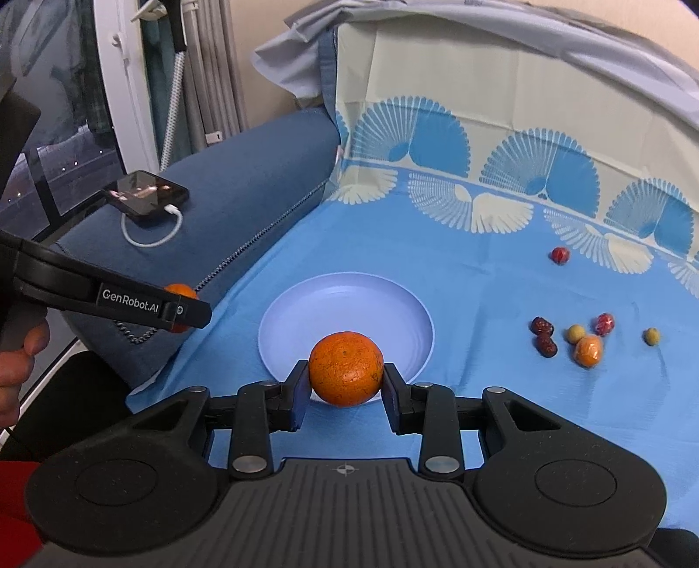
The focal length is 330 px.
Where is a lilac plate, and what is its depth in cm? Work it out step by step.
Pixel: (326, 304)
Opposite edges: (259, 326), (433, 328)
Apparent span = sqrt((433 - 259)^2 + (328 - 326)^2) = 174 px
Actual span ≈ 20.0 cm
Distance from the camera = focal length * actual span / apparent span = 330 * 20.0 / 174 = 37.9 cm
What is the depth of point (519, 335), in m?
0.370
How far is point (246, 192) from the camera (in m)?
0.454
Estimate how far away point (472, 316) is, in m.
0.402
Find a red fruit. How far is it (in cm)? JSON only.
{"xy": [559, 255], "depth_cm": 46.0}
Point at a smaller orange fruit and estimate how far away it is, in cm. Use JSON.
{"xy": [588, 350], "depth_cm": 31.1}
